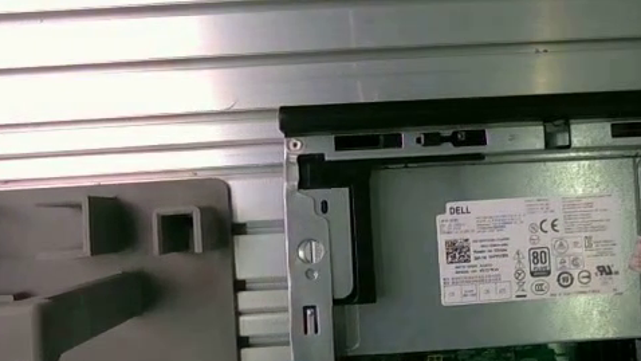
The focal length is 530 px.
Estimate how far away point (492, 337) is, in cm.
21.9
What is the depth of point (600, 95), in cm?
21.1
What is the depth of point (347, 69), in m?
0.38
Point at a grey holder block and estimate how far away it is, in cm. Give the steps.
Location: (106, 227)
Edge pixels: (82, 199), (84, 257)
Apparent span = sqrt((84 - 82)^2 + (257 - 199)^2) = 58 px
Physical span ≈ 3.6 cm
Distance from the camera = focal length * physical span / apparent span = 530 * 3.6 / 58 = 32.9 cm
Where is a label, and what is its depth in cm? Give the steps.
Location: (520, 248)
Edge pixels: (439, 254), (621, 242)
Apparent span = sqrt((621 - 439)^2 + (254 - 242)^2) = 182 px
Physical span ≈ 7.7 cm
Distance from the camera = focal length * physical span / apparent span = 530 * 7.7 / 182 = 22.4 cm
